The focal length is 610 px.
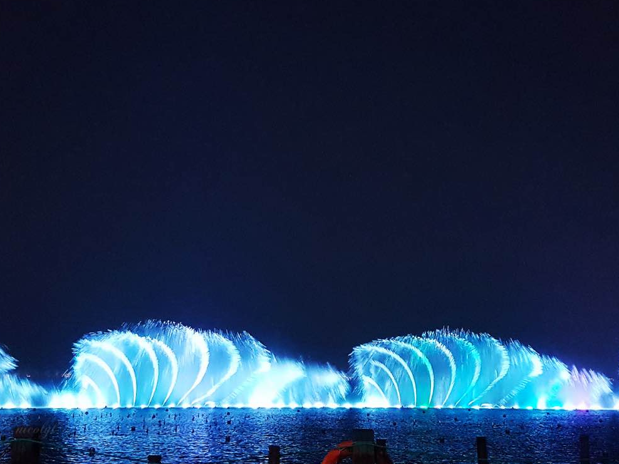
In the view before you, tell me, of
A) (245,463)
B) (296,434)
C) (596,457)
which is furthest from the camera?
(296,434)

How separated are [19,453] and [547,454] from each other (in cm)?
5445

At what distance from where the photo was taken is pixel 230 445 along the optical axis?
58166 millimetres

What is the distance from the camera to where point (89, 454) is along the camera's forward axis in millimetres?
49459

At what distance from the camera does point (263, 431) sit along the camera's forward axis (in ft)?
256

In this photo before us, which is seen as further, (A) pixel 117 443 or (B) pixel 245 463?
(A) pixel 117 443

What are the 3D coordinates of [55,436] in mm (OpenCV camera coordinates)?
(-29208, 23618, 68760)

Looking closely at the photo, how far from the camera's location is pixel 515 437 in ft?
251

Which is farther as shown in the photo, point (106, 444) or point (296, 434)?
point (296, 434)

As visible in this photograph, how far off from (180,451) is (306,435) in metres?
22.1

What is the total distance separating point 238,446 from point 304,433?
20.6m

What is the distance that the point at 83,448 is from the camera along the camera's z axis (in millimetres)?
55725

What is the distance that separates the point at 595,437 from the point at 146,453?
54.8 meters

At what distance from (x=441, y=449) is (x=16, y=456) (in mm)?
53746

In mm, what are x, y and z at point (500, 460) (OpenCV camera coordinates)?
(15770, 19012, 50985)

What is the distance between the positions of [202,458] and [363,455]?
3935 centimetres

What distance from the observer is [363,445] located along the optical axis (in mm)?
12374

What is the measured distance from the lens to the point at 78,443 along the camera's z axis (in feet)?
199

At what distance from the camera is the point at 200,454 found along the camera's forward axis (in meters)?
50.9

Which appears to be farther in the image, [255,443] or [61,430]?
[61,430]

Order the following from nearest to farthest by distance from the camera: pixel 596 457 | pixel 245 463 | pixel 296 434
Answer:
pixel 245 463, pixel 596 457, pixel 296 434

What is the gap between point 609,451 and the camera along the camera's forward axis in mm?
59028

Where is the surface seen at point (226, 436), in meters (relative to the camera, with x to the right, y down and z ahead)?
(-9.17, 22.56, 66.58)
